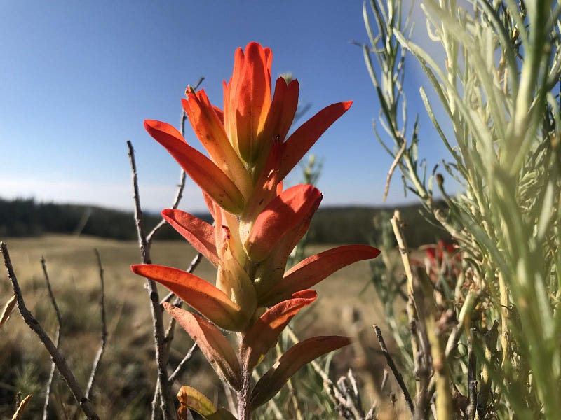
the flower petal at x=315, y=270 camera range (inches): 4.4
